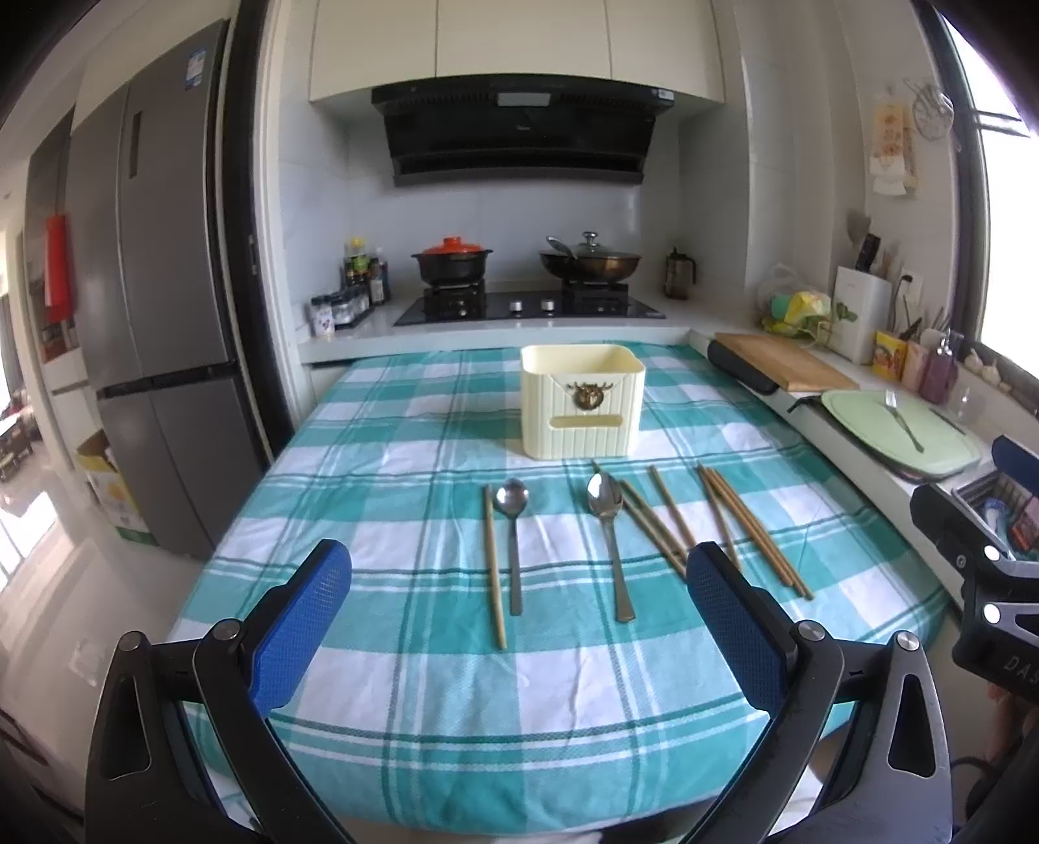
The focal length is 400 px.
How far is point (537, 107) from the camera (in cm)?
96.8
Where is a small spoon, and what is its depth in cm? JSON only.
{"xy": [510, 499], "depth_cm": 45.6}
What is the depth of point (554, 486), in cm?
49.3
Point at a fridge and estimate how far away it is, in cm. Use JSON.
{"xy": [182, 420], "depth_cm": 92.5}
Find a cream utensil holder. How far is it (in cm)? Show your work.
Pixel: (578, 394)
Edges: (521, 403), (641, 400)
Size in pixels = √((641 − 521)² + (403 − 400)²) = 120 px
True size ≈ 15.9 cm
Distance = focal length × true size / size in pixels = 400 × 15.9 / 120 = 53.0 cm
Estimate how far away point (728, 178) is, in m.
0.95
